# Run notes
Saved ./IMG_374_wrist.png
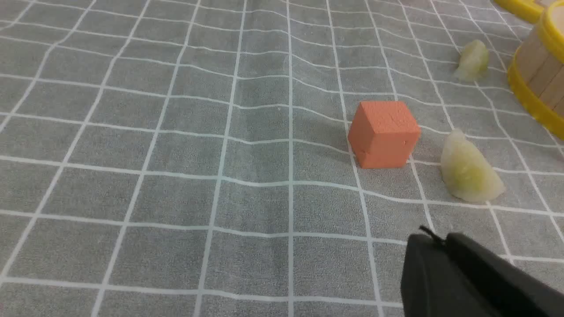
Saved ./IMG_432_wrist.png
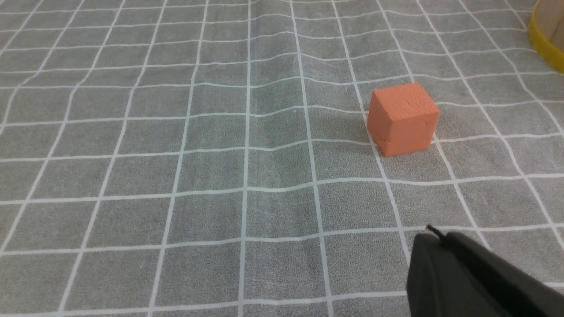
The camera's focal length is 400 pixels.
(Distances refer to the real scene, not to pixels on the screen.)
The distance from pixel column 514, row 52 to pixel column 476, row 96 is 0.093 m.
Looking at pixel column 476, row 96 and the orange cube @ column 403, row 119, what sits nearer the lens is the orange cube @ column 403, row 119.
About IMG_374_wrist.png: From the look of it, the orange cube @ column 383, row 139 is 0.268 m from the camera.
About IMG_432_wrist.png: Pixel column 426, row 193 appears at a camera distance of 0.261 m.
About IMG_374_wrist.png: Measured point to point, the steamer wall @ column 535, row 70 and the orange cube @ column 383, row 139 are 0.221 m apart.
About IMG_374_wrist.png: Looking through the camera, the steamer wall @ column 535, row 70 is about 0.382 m away.
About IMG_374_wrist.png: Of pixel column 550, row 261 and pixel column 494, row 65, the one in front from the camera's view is pixel column 550, row 261.
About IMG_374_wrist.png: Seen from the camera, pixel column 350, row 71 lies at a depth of 0.381 m.
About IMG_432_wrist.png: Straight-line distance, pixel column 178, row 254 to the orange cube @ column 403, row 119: 0.165 m.
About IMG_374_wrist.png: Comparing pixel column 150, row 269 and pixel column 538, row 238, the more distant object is pixel column 538, row 238.
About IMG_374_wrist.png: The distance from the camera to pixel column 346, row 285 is 0.219 m.
